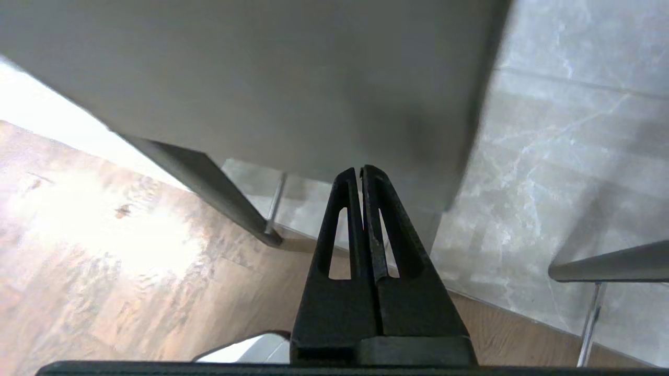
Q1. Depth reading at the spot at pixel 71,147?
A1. 106.3 centimetres.

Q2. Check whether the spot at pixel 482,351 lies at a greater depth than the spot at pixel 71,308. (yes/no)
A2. No.

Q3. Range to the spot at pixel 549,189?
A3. 73.6 centimetres.

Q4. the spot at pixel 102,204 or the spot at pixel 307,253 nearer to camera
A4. The spot at pixel 307,253.

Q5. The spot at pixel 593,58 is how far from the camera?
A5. 82.7 centimetres.

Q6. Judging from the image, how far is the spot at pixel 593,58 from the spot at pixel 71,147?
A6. 151.7 centimetres.

